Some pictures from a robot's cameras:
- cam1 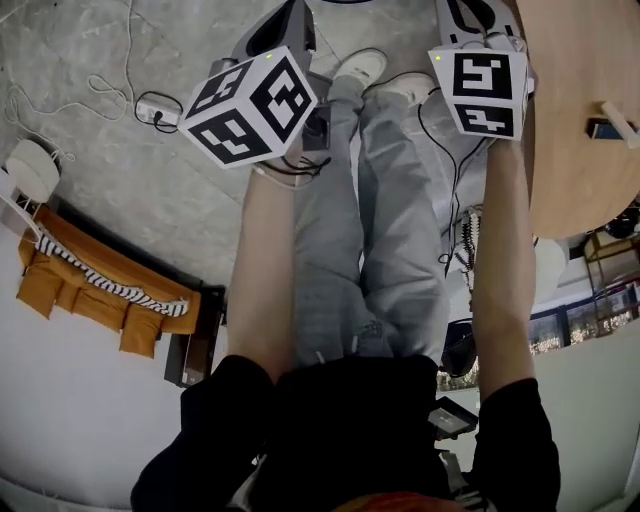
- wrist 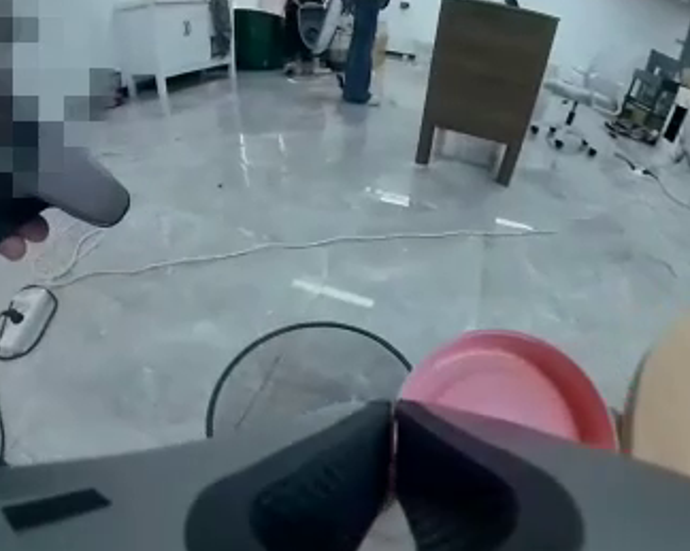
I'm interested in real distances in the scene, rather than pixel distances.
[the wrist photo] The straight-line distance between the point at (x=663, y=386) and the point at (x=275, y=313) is 71.5cm.
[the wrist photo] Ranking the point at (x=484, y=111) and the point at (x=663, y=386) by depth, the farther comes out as the point at (x=484, y=111).
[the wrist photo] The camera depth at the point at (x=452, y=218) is 109.5cm.
